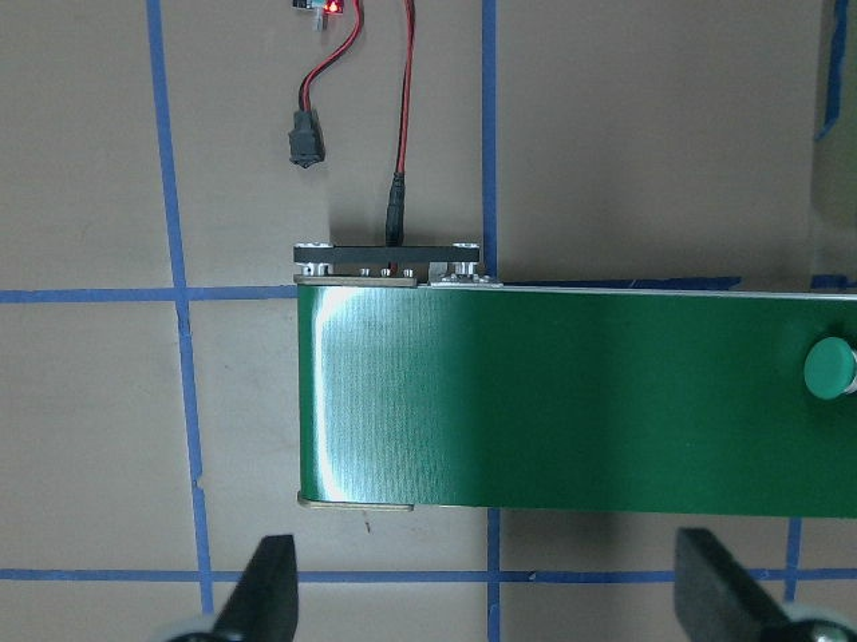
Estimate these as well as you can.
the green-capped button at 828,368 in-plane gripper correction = right by 23.6 cm, up by 0.3 cm
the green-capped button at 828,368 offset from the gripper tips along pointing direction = 23.6 cm
